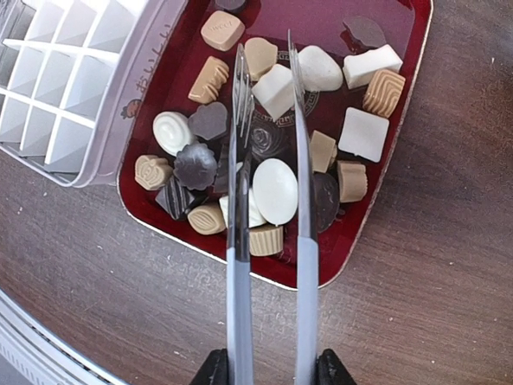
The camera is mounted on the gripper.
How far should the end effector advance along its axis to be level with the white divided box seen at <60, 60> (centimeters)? 14.0 cm
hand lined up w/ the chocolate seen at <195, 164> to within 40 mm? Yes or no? No
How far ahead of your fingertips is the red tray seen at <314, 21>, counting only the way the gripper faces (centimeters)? 15.5 cm
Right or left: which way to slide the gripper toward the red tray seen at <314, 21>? Right
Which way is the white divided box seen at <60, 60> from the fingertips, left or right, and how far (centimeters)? Left 16.5 cm
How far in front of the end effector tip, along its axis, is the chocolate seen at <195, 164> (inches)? 4.4 in
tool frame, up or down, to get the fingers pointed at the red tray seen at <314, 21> Up
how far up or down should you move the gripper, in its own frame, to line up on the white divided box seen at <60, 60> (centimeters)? Up 12.3 cm
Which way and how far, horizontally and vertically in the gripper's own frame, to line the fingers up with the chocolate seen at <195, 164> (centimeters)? Left 4.8 cm, then up 3.8 cm
